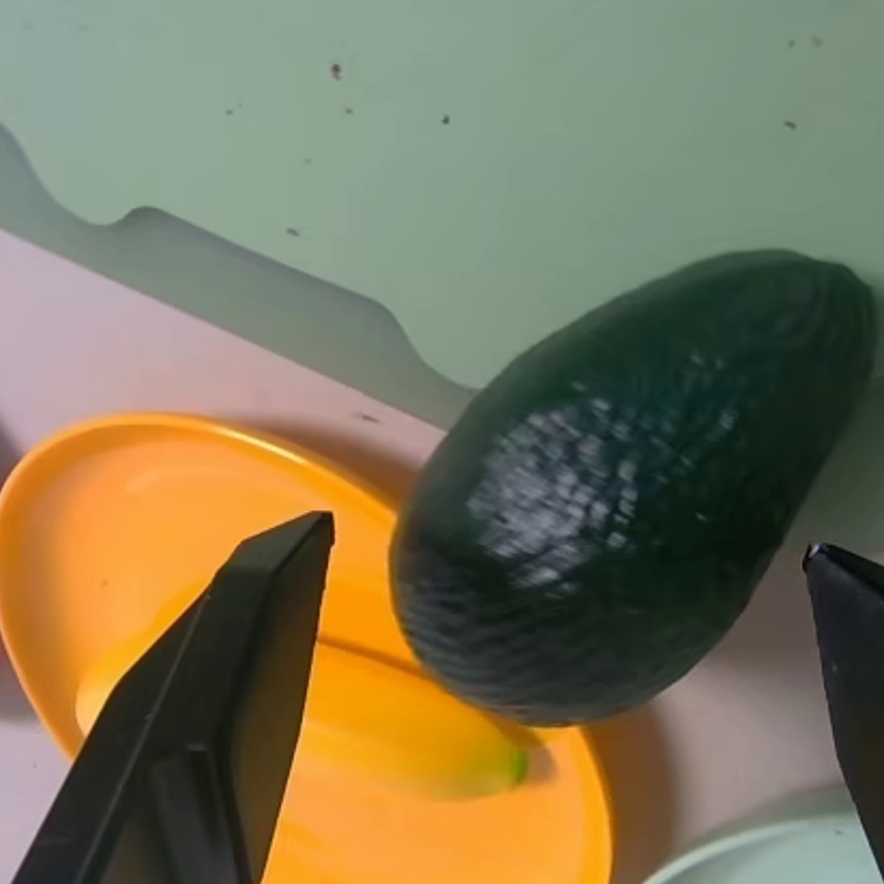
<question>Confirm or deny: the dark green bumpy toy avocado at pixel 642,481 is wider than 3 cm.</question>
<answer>yep</answer>
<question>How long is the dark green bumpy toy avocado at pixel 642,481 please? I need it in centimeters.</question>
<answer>Maybe 8.7 cm.</answer>
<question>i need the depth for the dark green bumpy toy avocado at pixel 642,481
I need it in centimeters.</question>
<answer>Roughly 12.0 cm from the viewpoint.</answer>
